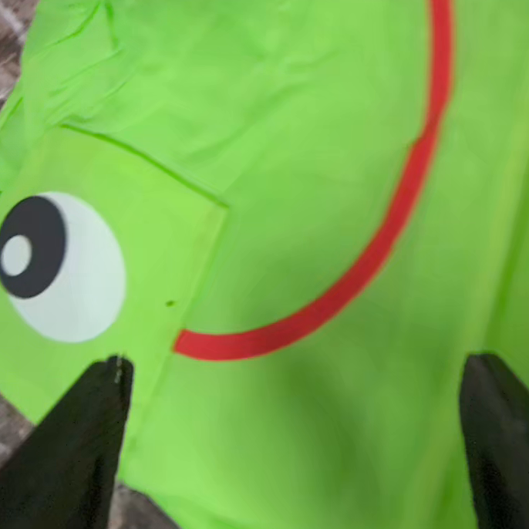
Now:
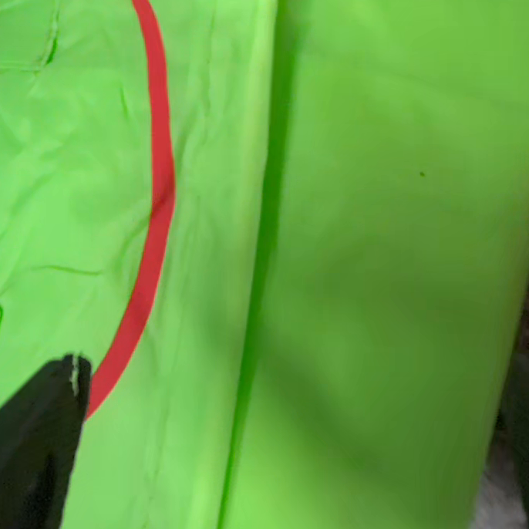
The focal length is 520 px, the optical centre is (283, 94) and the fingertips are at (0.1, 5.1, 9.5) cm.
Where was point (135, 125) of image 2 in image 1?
[406, 51]
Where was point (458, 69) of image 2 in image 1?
out of view
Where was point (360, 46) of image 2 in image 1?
out of view
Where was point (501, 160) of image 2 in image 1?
out of view
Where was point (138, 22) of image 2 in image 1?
out of view
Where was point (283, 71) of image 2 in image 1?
out of view
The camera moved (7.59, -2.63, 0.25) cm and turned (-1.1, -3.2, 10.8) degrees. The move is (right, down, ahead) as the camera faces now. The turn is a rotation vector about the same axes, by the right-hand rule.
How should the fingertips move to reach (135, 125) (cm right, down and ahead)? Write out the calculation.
In image 1: (406, 51)
Lens distortion: small
Corrected for the turn = (406, 51) rotated by (1.1, 3.2, -10.8) degrees = (426, 15)
Disparity in x = 426 - 135 = 291 px
Pixels from centre = 426 - 283 = 143 px
Depth = (focal length · move right - pixels from centre · move ahead) / disparity = (520 · 7.59 - 143 · 0.25) / 291 = (3946.8 - 35.75) / 291 = 3911.05 / 291 = 13.4 cm
Right of the camera = (x - centre x) · depth / focal length = (135 - 283) · 13.4 / 520 = -3.8 cm
Down from the camera = (y - centre y) · depth / focal length = (125 - 94) · 13.4 / 520 = 0.8 cm
Offset = (right, down, depth) - fingertips = (-3.8, 0.8, 13.4) - (0.1, 5.1, 9.5) = (-3.9, -4.3, 3.9) cm
Between the fingers? no
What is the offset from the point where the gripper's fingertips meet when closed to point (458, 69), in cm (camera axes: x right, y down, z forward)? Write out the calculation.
In image 1: out of view, so can't triangulate
Depth ≈ 11.7 cm
Right of the camera = (x - centre x) · depth / focal length = (458 - 283) · 11.7 / 520 = 3.9 cm
Down from the camera = (y - centre y) · depth / focal length = (69 - 94) · 11.7 / 520 = -0.6 cm
Offset = (right, down, depth) - fingertips = (3.9, -0.6, 11.7) - (0.1, 5.1, 9.5) = (3.8, -5.7, 2.2) cm
Between the fingers? no
